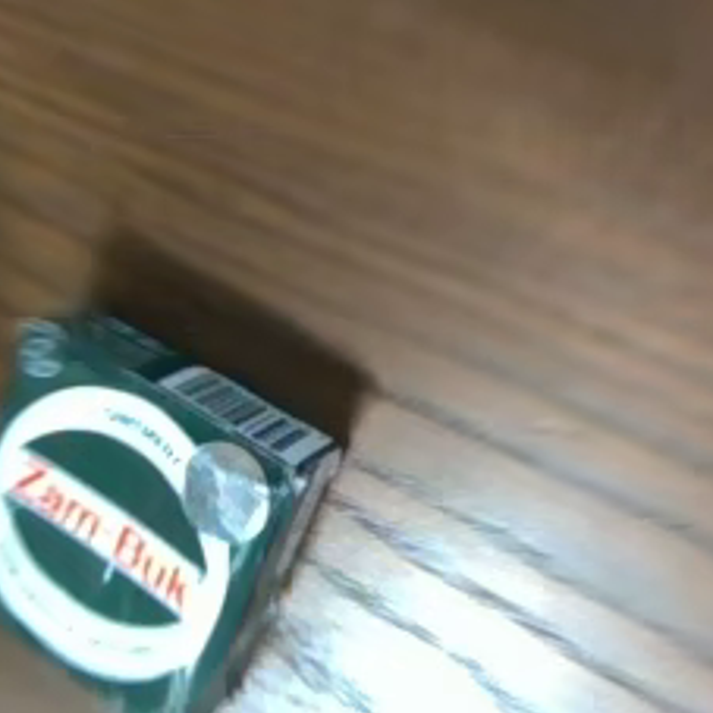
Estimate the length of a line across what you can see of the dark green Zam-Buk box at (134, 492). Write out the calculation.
Physical size ≈ 6.3 cm
Edges: (50, 652), (200, 369)
Apparent size = √((200 - 50)² + (652 - 369)²) = 320 px
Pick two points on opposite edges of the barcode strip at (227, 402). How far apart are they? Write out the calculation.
Physical size ≈ 3.1 cm
Edges: (177, 373), (316, 453)
Apparent size = √((316 - 177)² + (453 - 373)²) = 160 px
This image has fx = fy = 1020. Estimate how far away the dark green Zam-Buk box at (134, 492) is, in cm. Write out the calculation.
Depth = focal length · physical size / apparent size = 1020 · 6.3 / 320 = 20.1 cm
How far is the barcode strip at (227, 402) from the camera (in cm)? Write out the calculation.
Depth = focal length · physical size / apparent size = 1020 · 3.1 / 160 = 19.8 cm
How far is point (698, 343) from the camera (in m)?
0.170
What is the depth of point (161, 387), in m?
0.189
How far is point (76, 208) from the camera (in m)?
0.219
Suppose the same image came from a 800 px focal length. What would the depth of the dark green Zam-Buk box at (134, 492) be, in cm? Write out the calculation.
Depth = focal length · physical size / apparent size = 800 · 6.3 / 320 = 15.8 cm
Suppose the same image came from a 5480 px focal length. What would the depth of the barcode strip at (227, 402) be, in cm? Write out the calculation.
Depth = focal length · physical size / apparent size = 5480 · 3.1 / 160 = 106.2 cm
